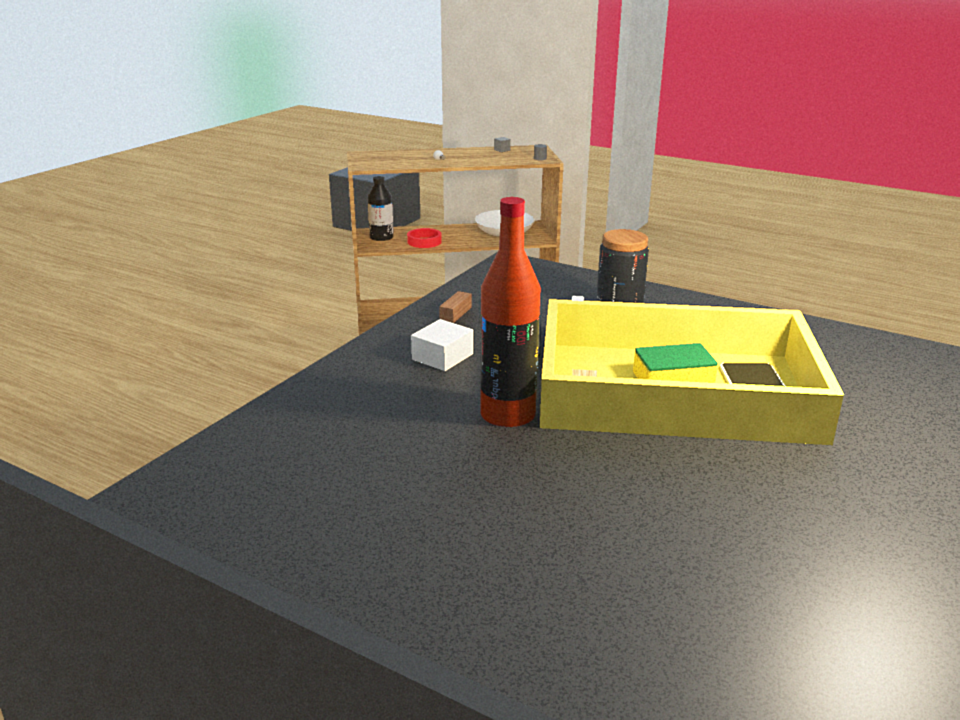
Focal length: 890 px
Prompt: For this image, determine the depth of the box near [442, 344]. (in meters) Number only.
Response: 1.31

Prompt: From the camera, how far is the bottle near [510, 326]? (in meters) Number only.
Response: 1.12

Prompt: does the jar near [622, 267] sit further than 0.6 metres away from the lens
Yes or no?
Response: Yes

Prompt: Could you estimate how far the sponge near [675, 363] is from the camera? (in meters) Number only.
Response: 1.26

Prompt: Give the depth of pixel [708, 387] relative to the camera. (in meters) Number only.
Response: 1.13

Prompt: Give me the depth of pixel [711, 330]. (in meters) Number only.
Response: 1.36

